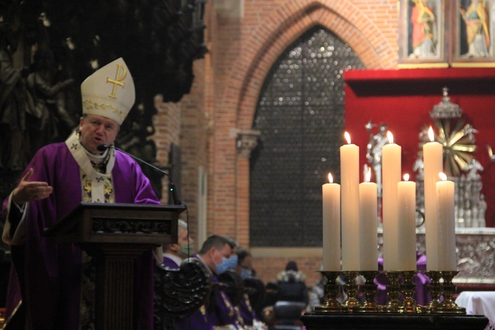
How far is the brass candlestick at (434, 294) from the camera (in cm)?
489.4
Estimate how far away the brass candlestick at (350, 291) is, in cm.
503.7
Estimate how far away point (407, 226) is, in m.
4.95
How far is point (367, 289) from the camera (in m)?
4.99
